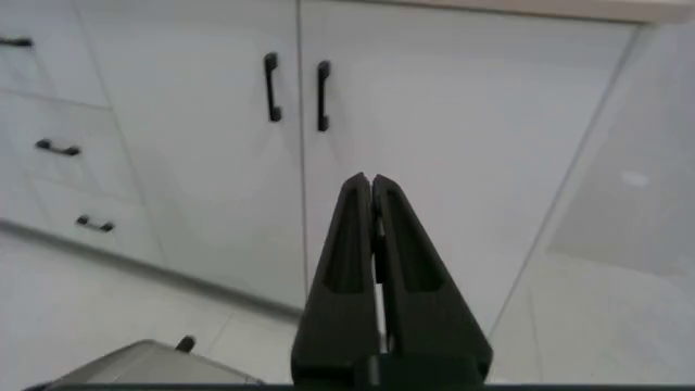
Next, the distance between the point at (26, 253) and the point at (626, 179). In millimeters, please. No need to be exact.
=> ~1504 millimetres
Give me the depth of the point at (626, 179). In millimeters, please. No need to be exact.
=> ~525 millimetres
Report the depth value at the point at (61, 128). In millimeters, please. No need to be exact.
=> ~770 millimetres
What's the depth to the point at (53, 95) in millimeters? No need to be exact.
=> ~721 millimetres
Depth check: is the point at (548, 87) in front of the point at (220, 214) from the camera's point of view? Return a boolean.
=> True
Depth of the point at (245, 238) from the viewer in millimeters? No need to be exact.
=> ~759 millimetres
